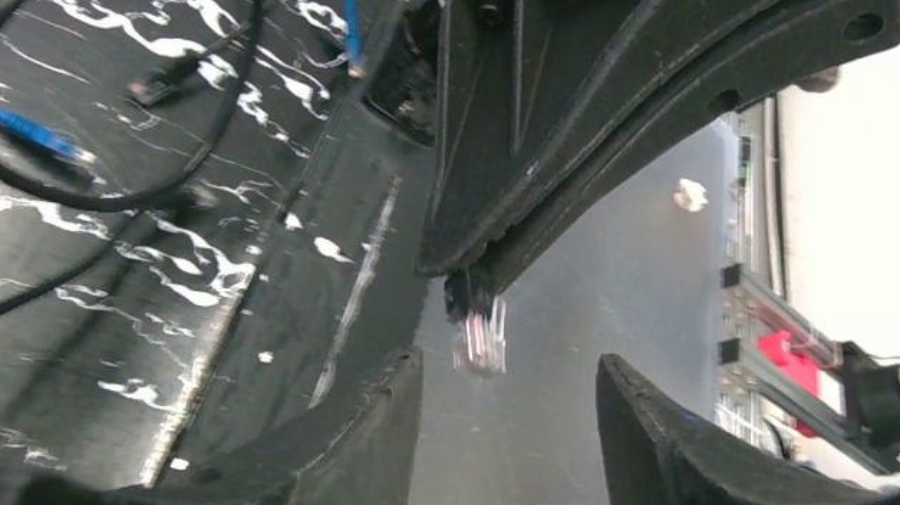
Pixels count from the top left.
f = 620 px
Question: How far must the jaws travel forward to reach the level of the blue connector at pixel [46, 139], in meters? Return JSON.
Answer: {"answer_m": 0.197}

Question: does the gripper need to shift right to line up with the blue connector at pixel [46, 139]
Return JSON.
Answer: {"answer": false}

